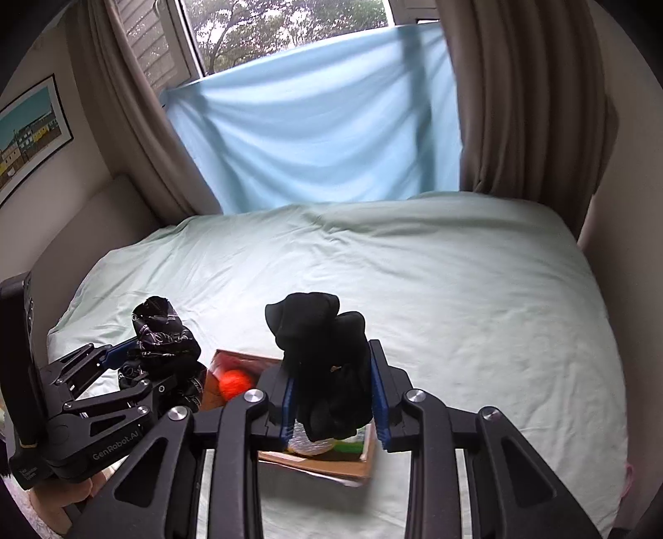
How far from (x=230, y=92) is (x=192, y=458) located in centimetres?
117.8

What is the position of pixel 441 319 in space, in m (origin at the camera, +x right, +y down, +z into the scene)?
(0.224, 0.073, 0.486)

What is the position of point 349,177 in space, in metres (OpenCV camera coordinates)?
(0.070, -0.440, 1.000)

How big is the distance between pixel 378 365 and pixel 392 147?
3.167 ft

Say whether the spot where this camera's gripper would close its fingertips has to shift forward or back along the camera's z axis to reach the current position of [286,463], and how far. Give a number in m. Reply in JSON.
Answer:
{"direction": "forward", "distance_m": 0.156}

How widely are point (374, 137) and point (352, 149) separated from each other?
0.344 ft

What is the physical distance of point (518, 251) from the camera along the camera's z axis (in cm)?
52.7

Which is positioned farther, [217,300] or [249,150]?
[249,150]

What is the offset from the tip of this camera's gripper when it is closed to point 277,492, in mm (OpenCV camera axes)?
(-96, 325, 194)

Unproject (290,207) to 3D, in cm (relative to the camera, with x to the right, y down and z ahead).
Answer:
(-15.2, -27.6, 89.5)

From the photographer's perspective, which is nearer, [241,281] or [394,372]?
[394,372]

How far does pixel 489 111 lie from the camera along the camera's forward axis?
475 mm

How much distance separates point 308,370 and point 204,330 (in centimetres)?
61.5

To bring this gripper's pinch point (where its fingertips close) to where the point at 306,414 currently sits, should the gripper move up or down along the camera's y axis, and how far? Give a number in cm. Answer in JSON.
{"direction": "down", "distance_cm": 2.2}

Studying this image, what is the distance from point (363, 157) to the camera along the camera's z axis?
0.92 meters

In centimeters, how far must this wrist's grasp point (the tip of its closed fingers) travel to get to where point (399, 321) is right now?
40.6

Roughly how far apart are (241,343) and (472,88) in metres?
0.89

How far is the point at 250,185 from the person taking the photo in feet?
3.71

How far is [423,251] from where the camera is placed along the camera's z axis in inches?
24.25

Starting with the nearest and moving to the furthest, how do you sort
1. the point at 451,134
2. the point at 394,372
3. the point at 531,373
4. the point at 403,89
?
1. the point at 394,372
2. the point at 531,373
3. the point at 403,89
4. the point at 451,134

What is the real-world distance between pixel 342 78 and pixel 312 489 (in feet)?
3.73

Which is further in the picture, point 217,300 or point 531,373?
point 217,300

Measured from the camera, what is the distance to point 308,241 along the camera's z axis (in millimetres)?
752

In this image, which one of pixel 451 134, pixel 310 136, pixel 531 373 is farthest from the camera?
pixel 310 136

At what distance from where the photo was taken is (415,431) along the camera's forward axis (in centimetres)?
6.4

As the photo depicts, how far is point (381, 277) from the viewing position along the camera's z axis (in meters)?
0.60

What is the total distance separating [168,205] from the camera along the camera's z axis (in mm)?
1053
